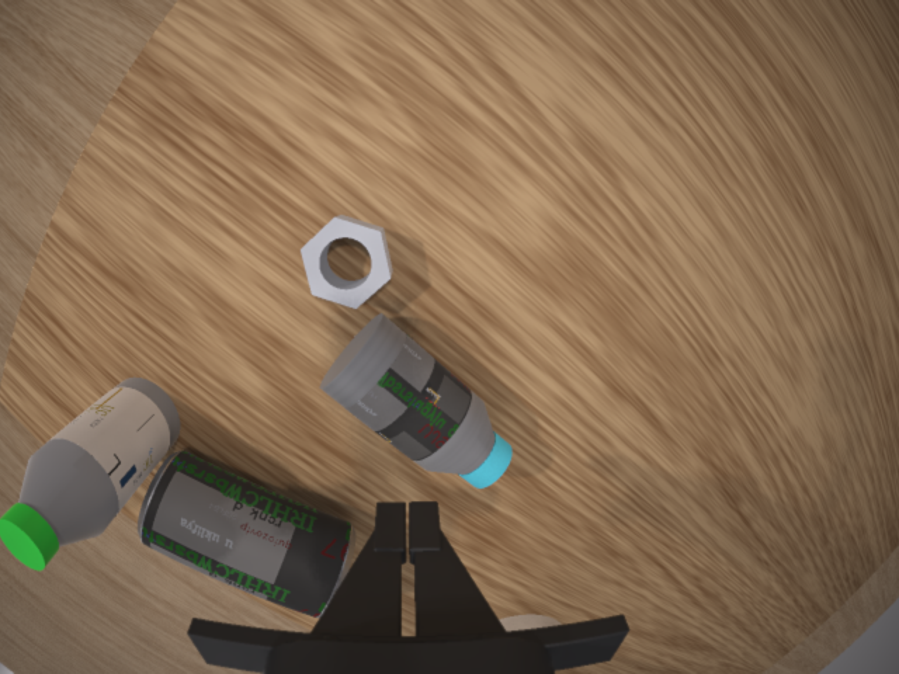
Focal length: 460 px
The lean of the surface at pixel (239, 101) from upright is 90°.
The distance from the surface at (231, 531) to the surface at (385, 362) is 5.1 inches.
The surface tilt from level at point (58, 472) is 62°.
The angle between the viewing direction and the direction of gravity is 19°.
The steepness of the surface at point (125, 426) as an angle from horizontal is 90°.
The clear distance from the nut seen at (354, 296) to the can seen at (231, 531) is 4.8 inches.
